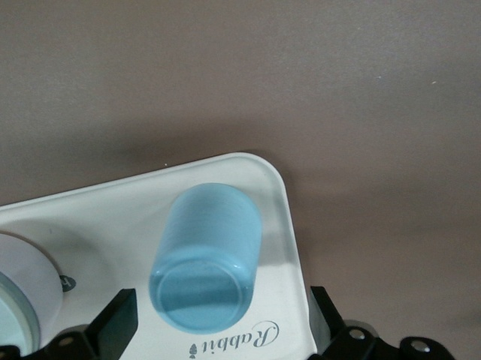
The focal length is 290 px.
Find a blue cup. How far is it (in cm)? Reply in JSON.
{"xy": [207, 257], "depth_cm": 14.3}
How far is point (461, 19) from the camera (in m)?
0.19
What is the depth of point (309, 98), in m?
0.21
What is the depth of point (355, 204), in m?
0.23
